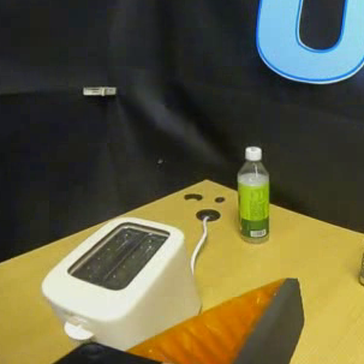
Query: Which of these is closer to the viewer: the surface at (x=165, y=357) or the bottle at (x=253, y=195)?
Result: The surface at (x=165, y=357)
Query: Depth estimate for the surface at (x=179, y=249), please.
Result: Approximately 51.0 centimetres
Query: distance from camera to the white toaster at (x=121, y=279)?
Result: Approximately 45.3 centimetres
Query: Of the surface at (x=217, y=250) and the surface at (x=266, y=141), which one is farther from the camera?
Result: The surface at (x=266, y=141)
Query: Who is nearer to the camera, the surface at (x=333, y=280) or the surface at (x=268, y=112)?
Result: The surface at (x=333, y=280)
